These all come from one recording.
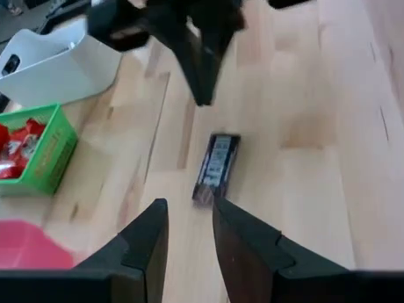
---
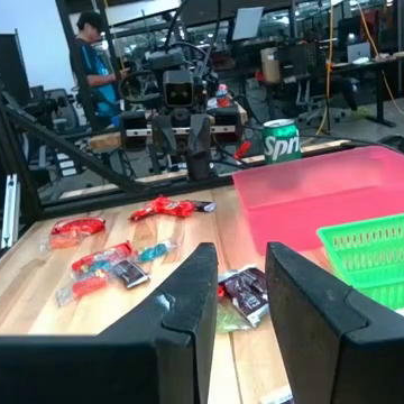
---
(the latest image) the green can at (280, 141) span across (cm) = 6.2
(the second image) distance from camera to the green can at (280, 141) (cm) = 62.9
